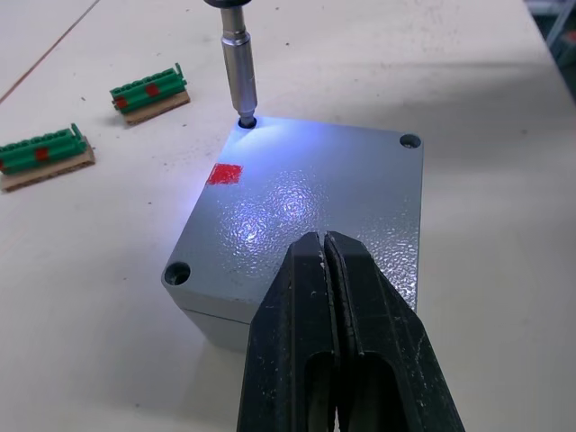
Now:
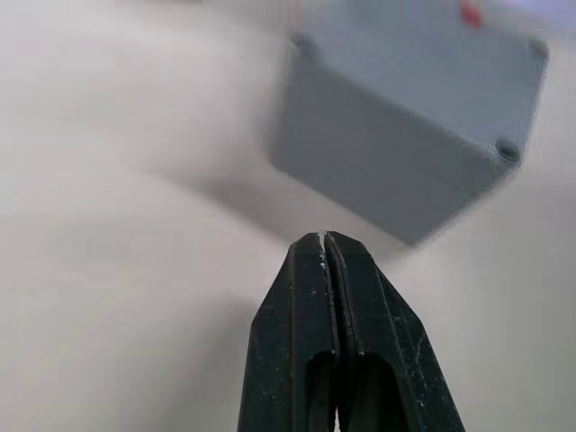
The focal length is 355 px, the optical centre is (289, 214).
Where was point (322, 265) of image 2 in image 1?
on the gripper
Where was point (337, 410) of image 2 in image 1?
on the gripper
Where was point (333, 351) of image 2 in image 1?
on the gripper
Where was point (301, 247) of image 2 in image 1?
on the gripper
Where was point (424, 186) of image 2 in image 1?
hidden
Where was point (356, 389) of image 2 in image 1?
on the gripper
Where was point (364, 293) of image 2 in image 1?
on the gripper
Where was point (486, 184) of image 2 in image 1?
hidden
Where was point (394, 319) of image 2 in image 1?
on the gripper
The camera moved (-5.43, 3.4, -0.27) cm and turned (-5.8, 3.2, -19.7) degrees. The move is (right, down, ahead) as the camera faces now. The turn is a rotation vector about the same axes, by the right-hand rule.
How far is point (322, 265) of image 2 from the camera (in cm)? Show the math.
Same point in image 1: it moves with the camera, so can't triangulate
Estimated depth ≈ 7.4 cm
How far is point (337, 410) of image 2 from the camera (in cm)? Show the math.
Same point in image 1: it moves with the camera, so can't triangulate
Estimated depth ≈ 6.3 cm
